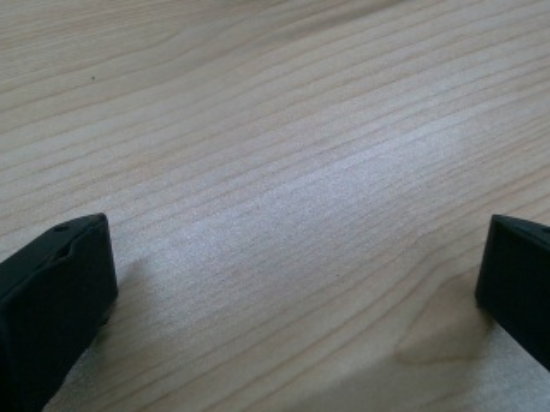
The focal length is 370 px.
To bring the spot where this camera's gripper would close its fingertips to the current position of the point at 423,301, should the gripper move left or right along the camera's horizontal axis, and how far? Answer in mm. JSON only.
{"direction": "right", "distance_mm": 34}

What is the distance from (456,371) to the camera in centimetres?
9.3

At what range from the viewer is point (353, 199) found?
112mm

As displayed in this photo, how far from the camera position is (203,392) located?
88 mm

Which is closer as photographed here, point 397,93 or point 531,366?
point 531,366

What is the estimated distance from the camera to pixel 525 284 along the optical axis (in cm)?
7.7

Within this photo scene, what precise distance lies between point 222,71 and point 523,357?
12.3cm

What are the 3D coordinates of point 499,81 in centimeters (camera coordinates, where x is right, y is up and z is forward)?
(8.0, 4.5, 13.6)

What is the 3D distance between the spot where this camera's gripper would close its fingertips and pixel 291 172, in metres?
0.017

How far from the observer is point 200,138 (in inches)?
4.67

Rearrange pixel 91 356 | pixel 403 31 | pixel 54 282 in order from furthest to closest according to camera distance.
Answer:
pixel 403 31 > pixel 91 356 > pixel 54 282

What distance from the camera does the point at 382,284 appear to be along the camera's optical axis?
10.1 cm

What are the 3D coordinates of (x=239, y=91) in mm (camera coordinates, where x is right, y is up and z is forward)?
(-12, 39, 128)

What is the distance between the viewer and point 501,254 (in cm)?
8.2

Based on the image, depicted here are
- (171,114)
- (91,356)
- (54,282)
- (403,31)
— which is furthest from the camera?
(403,31)

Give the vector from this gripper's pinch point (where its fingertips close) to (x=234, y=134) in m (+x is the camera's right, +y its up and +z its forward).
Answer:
(-0.018, 0.029, 0.007)

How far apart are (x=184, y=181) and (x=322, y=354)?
2.44 inches

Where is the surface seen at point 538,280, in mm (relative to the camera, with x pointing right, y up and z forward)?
(50, -14, 73)

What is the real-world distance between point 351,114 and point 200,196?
58 millimetres

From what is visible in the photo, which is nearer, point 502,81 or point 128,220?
point 128,220

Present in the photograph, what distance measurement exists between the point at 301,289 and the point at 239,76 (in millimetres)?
77

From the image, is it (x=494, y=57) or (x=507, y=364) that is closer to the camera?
(x=507, y=364)

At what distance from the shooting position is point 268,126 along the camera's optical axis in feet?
0.400

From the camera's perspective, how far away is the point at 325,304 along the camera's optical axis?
98 millimetres

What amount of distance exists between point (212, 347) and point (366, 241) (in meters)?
0.051

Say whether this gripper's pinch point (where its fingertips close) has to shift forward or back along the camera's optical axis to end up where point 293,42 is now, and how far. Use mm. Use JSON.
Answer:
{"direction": "forward", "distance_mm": 26}

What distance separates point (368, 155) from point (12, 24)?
5.59 inches
